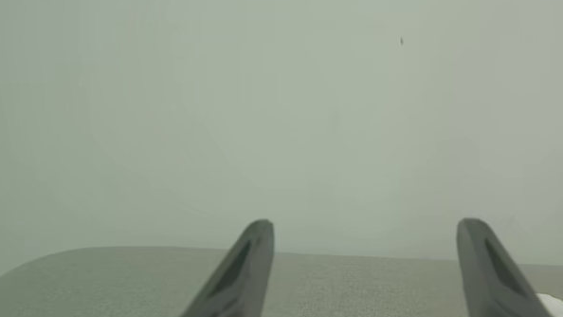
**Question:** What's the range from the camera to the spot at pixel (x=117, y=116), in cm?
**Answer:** 69.9 centimeters

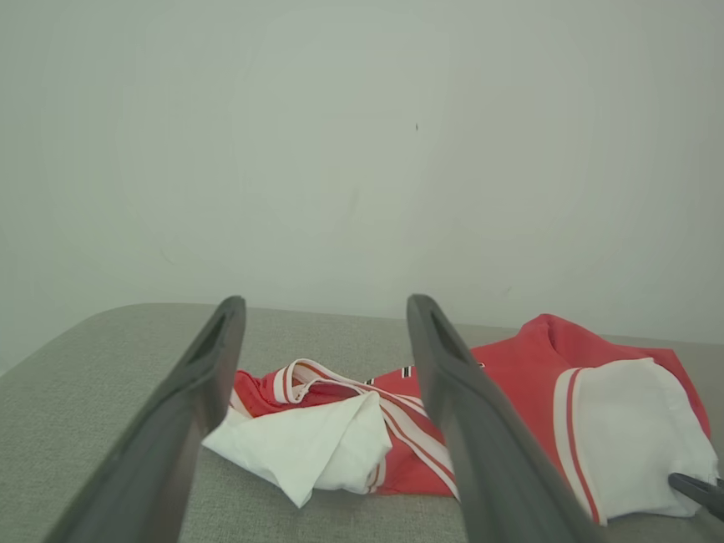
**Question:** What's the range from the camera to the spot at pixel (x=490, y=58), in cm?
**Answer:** 59.7 centimeters

